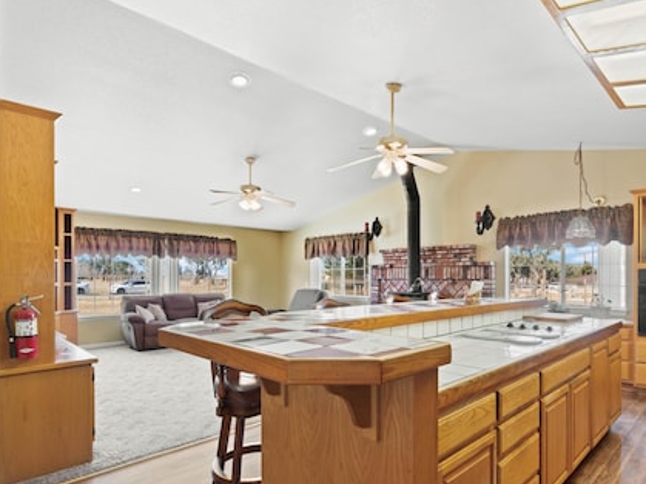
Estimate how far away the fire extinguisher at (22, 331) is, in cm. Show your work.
Edge pixels: (23, 295), (20, 359)
True size ~ 36.6 cm
Size in the image = sqrt((23 - 20)**2 + (359 - 295)**2) = 64 px
Focal length ~ 430 px
Distance from the camera = focal length * true size / size in the image = 430 * 36.6 / 64 = 245.9 cm
